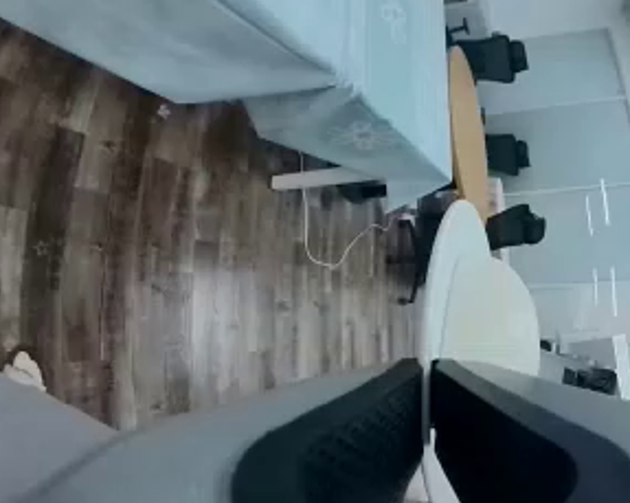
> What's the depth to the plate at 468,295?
13.5 cm.
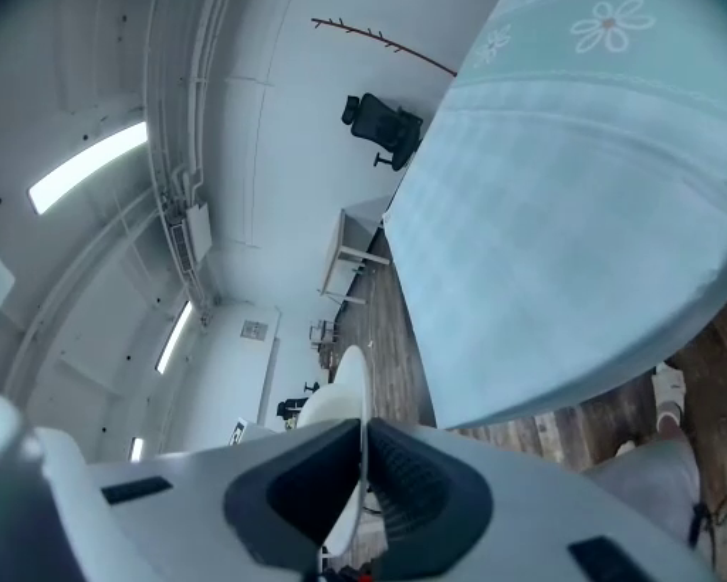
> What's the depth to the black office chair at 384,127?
209.4 cm.
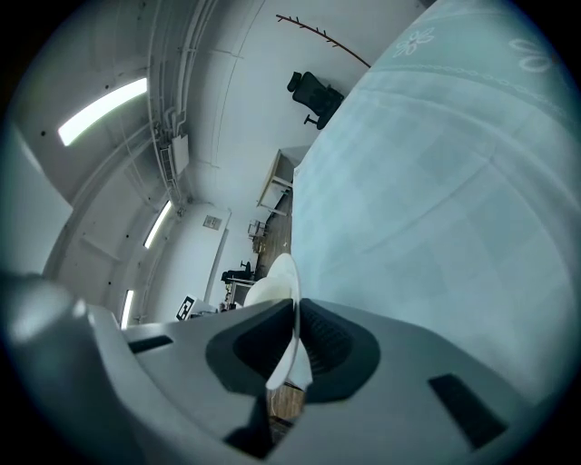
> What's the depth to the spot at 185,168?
315.6 cm.
